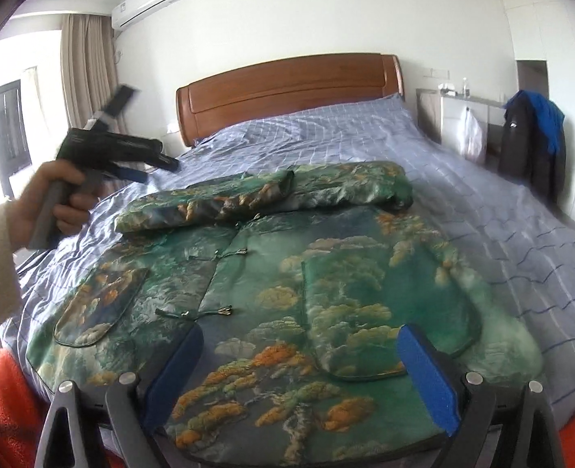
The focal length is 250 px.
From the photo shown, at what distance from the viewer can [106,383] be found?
0.145m

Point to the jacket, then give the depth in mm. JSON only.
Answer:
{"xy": [280, 300], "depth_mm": 220}

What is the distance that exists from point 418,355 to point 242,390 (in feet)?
0.389

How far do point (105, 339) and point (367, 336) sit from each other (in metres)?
0.256

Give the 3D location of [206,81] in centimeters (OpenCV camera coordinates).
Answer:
(-68.5, -129.1, 174.3)

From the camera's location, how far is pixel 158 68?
1780mm

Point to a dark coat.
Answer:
(535, 145)

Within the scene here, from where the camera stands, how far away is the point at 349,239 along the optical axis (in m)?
0.282

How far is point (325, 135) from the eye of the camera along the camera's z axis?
1.341m

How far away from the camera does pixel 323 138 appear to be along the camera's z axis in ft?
3.955

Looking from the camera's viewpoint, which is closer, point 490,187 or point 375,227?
point 375,227

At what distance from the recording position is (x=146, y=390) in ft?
0.193

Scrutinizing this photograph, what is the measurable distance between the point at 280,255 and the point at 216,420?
187mm

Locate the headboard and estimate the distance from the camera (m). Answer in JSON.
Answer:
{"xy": [287, 84], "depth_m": 1.689}

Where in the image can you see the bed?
(540,284)

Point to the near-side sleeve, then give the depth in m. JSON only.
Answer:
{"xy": [209, 203], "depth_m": 0.384}

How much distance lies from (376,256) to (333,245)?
52 millimetres

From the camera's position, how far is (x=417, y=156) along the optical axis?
67.8cm

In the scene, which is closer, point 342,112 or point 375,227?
point 375,227

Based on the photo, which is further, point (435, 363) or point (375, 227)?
point (375, 227)

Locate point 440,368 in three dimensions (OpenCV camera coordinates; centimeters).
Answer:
(5.3, 4.6, 6.6)

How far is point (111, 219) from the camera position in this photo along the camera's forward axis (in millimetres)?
632
